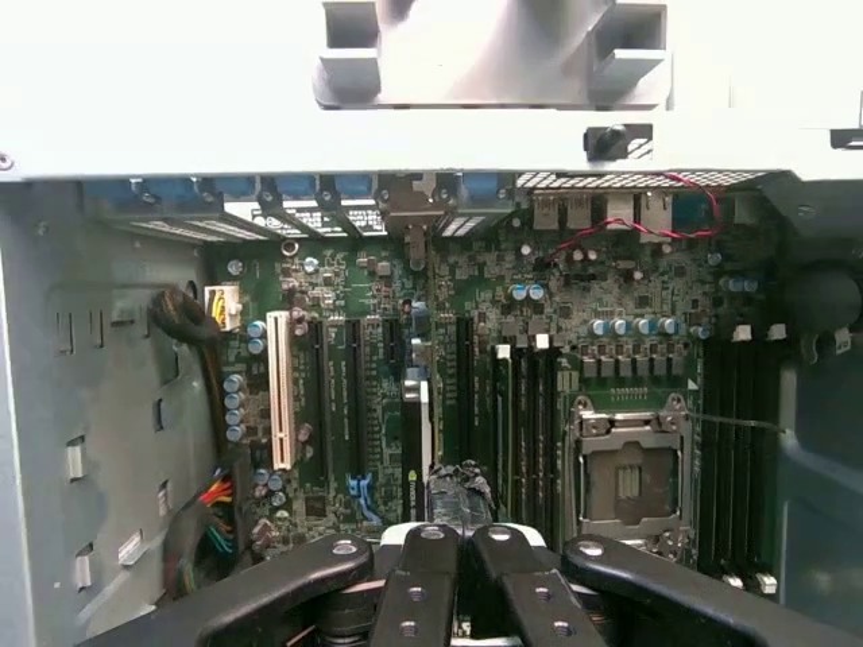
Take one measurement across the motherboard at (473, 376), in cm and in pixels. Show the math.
True size ~ 27.9 cm
Edges: (224, 372), (709, 380)
Size in pixels = sqrt((709 - 224)**2 + (380 - 372)**2) = 485 px
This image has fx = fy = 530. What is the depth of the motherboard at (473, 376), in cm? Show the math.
Distance from the camera = focal length * true size / size in pixels = 530 * 27.9 / 485 = 30.5 cm
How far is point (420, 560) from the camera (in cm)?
9.8
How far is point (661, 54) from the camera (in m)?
0.27
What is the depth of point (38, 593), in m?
0.16
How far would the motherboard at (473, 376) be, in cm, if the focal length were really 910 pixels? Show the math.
Distance from the camera = focal length * true size / size in pixels = 910 * 27.9 / 485 = 52.3 cm
